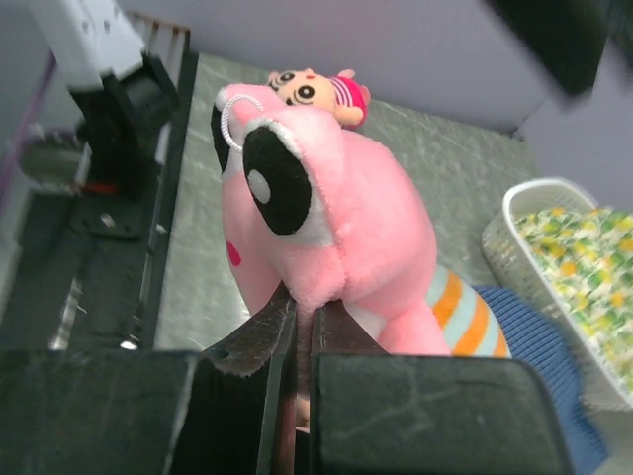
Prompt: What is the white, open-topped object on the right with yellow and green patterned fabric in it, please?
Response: A basket

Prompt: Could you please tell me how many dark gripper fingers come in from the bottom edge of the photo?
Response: Two fingers

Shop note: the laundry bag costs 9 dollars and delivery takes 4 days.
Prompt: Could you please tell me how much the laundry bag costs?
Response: The laundry bag costs 9 dollars.

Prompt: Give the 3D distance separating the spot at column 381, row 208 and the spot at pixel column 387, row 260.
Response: They're about 1.6 centimeters apart.

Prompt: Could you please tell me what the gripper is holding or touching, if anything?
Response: The gripper is holding a pink plush toy with big black-and-white eyes.

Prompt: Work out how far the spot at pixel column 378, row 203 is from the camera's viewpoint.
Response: 11.8 centimeters, roughly.

